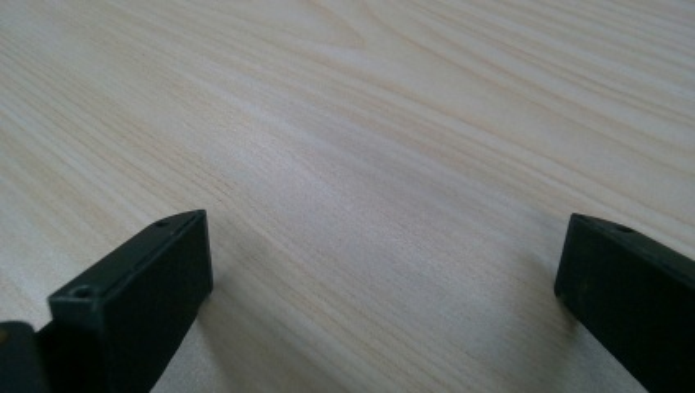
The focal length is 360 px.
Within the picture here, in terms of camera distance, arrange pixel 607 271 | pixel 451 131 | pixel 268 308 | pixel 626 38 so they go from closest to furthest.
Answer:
pixel 607 271, pixel 268 308, pixel 451 131, pixel 626 38

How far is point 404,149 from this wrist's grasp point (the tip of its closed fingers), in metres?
0.024

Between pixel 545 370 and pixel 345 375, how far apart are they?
4.9cm

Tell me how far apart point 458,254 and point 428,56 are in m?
0.079

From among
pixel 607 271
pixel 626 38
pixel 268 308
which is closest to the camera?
pixel 607 271

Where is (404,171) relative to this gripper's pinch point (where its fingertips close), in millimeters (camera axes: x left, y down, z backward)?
(-9, -15, -1)

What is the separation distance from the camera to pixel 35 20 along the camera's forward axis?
0.147m

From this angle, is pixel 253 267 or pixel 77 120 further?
pixel 77 120

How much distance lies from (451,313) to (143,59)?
0.142 metres

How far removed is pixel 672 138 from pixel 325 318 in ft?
0.421

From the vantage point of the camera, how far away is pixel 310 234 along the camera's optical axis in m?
0.103

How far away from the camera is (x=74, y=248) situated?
0.102 metres

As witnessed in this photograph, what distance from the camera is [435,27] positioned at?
0.473 feet

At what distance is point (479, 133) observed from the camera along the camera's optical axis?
12.0 centimetres

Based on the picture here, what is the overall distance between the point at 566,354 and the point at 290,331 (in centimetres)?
7.0

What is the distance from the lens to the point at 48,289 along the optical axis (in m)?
0.097

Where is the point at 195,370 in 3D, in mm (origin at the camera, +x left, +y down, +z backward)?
(37, 43, -87)

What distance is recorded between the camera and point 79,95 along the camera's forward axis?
129 millimetres

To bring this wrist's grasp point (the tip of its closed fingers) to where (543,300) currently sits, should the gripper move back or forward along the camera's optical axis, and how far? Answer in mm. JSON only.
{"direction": "back", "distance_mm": 18}

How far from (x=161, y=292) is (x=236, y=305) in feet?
0.108

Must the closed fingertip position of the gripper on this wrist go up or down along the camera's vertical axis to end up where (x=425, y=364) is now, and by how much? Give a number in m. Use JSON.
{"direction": "down", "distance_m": 0.035}

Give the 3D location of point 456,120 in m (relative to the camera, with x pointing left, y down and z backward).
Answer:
(-0.038, -0.026, -0.122)

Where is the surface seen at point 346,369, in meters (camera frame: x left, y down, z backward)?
(0.000, 0.043, -0.087)

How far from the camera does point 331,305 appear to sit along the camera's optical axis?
0.094 metres

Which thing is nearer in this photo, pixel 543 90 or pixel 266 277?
pixel 266 277

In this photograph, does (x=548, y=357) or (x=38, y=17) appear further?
(x=38, y=17)

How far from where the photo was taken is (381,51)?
138mm
